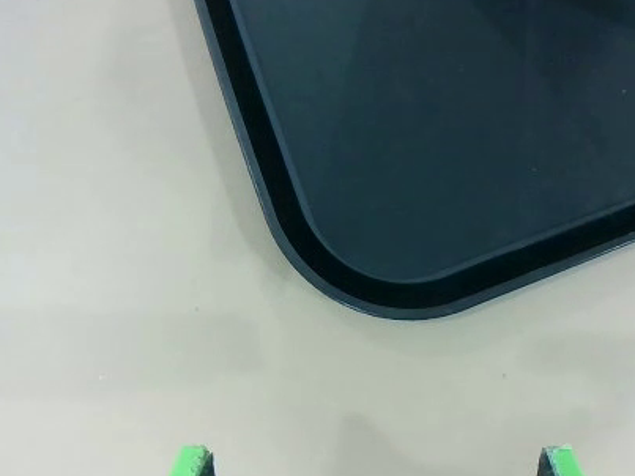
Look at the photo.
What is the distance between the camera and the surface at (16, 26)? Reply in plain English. I'd estimate 24.8 cm.
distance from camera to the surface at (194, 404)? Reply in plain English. 23.5 cm from the camera.
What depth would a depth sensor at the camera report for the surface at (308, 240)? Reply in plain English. Roughly 23.2 cm from the viewpoint.
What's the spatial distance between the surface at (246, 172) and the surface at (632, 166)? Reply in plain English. 17.7 cm
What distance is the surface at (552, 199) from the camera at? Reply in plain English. About 23.8 cm.
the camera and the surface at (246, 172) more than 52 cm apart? No
